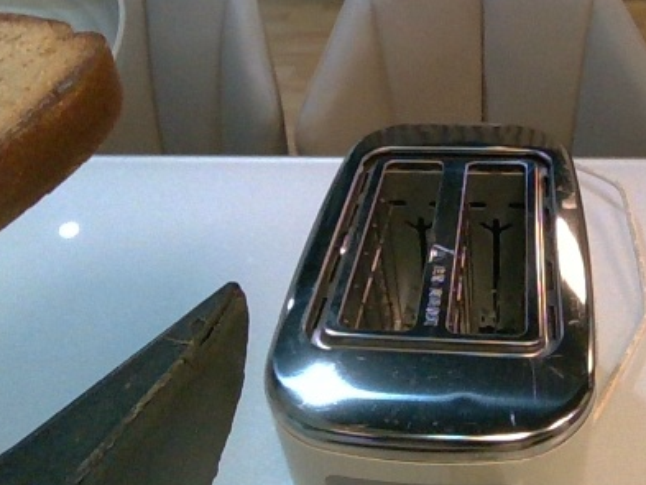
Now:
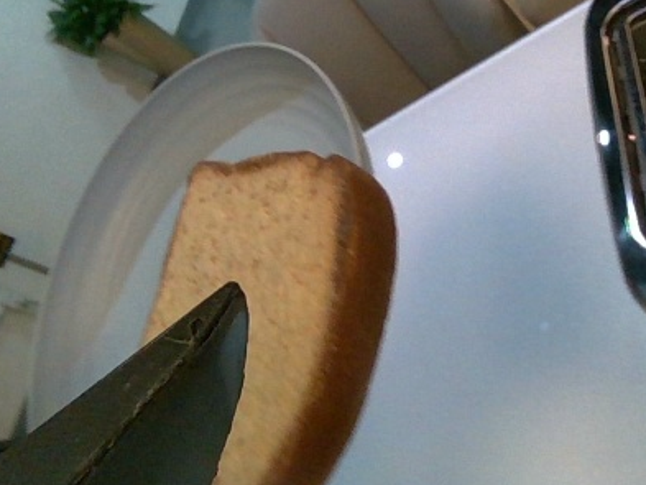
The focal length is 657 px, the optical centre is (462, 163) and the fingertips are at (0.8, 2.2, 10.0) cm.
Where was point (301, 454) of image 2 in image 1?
out of view
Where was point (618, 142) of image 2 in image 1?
[328, 248]
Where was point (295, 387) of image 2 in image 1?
out of view
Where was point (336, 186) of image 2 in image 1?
[81, 53]
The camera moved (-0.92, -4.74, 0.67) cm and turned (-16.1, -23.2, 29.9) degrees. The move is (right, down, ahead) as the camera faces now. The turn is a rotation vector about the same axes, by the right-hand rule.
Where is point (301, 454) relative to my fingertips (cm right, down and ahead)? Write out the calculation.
In image 1: out of view, so can't triangulate
Depth by eye ≈ 15.8 cm
Right of the camera = (x - centre x) × depth / focal length = (301 - 462) × 15.8 / 657 = -3.9 cm
Down from the camera = (y - centre y) × depth / focal length = (454 - 163) × 15.8 / 657 = 7.0 cm
Offset = (right, down, depth) - fingertips = (-3.9, 7.0, 15.8) - (0.8, 2.2, 10.0) = (-4.7, 4.8, 5.8) cm
Between the fingers? no
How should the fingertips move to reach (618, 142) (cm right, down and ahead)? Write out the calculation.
In image 1: (328, 248)
Lens distortion: small
Without the rotation = (328, 248) rotated by (16.1, 23.2, -29.9) degrees = (600, 54)
Disparity in y = 54 - 142 = -88 px
Pixels from centre = 54 - 163 = -109 px
Depth = (focal length × move down - pixels from centre × move ahead) / disparity = (657 × (-4.74) - (-109) × 0.67) / (-88) = (-3114.18 - (-73.03)) / (-88) = -3041.15 / (-88) = 34.6 cm
Right of the camera = (x - centre x) × depth / focal length = (618 - 462) × 34.6 / 657 = 8.2 cm
Down from the camera = (y - centre y) × depth / focal length = (142 - 163) × 34.6 / 657 = -1.1 cm
Offset = (right, down, depth) - fingertips = (8.2, -1.1, 34.6) - (0.8, 2.2, 10.0) = (7.4, -3.3, 24.6) cm
Between the fingers? no
